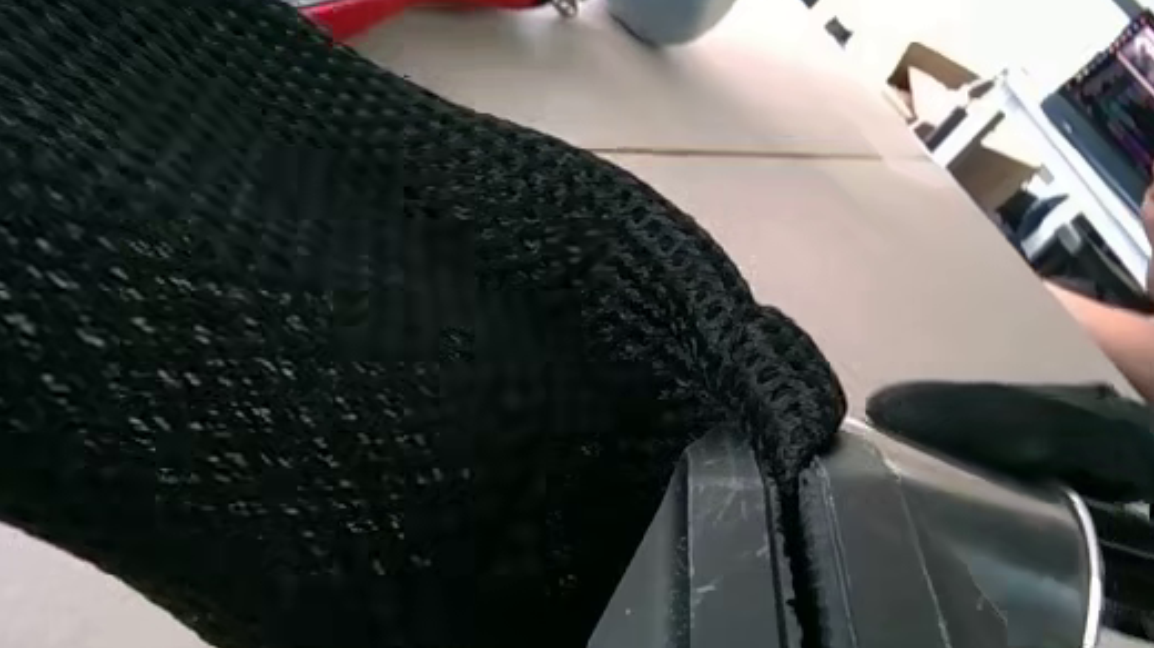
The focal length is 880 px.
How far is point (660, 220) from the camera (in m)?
0.111
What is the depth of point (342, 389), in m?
0.096
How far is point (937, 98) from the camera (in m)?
1.118
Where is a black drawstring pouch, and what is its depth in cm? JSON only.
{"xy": [311, 376], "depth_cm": 9.5}
